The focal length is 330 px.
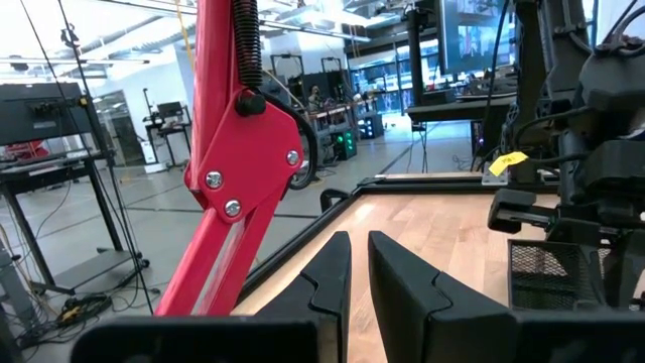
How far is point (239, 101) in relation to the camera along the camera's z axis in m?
0.126

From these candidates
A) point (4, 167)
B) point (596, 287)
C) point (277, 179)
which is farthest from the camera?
point (4, 167)

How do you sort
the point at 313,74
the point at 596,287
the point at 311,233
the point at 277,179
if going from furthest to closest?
the point at 313,74, the point at 311,233, the point at 596,287, the point at 277,179

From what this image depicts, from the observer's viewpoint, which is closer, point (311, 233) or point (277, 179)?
point (277, 179)

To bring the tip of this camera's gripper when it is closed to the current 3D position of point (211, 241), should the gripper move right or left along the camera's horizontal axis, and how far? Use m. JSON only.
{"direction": "left", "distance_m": 0.055}

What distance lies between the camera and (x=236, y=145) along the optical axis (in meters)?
0.130

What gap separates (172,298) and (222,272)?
0.068 feet

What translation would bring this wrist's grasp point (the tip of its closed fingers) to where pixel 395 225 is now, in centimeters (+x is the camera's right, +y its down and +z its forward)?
(12.4, 5.8, 51.4)

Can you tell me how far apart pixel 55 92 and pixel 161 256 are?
147.7cm

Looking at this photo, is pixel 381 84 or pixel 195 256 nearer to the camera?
pixel 195 256

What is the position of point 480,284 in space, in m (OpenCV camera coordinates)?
(0.195, 0.126, 0.409)

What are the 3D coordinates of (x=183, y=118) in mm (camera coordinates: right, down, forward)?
(-2424, -1139, 5583)

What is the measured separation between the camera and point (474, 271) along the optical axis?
1.435 feet

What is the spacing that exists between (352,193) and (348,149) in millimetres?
4461

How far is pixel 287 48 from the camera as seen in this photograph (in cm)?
527.9

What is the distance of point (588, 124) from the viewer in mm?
311

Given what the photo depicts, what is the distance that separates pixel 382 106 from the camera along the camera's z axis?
206.00 inches

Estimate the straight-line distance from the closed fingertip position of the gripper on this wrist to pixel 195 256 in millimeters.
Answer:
62

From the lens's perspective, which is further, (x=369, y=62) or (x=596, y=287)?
(x=369, y=62)

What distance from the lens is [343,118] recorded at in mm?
5188

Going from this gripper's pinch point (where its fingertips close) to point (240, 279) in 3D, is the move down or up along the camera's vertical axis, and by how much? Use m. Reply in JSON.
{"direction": "down", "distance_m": 0.022}

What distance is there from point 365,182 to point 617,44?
0.605 meters

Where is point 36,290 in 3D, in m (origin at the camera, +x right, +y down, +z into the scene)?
(-2.199, 0.809, 2.464)

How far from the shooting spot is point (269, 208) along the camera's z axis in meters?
0.146

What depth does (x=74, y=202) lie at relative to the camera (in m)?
4.613

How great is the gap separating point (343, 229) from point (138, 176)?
19.995 feet

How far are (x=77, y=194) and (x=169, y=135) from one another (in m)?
1.693
